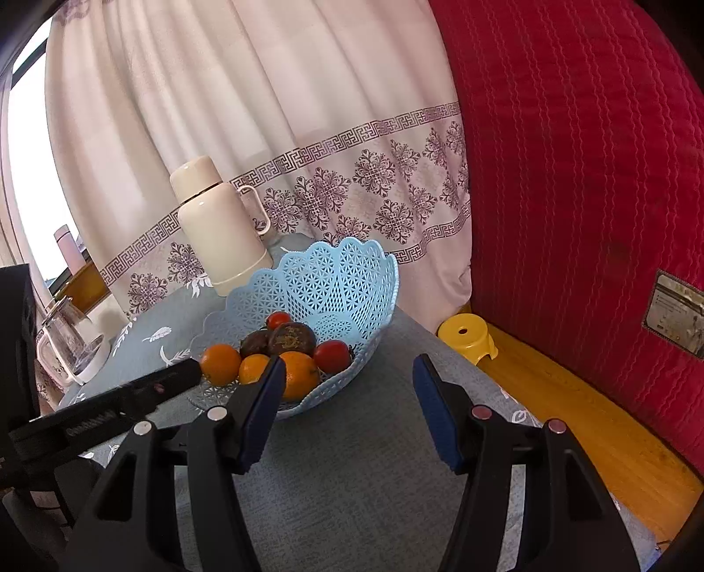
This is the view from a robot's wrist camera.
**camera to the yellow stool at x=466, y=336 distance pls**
The depth is 92.7 centimetres.

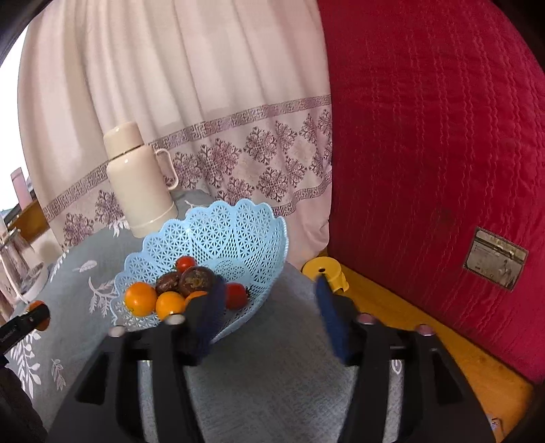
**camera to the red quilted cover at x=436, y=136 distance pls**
The depth is 51.7 centimetres.

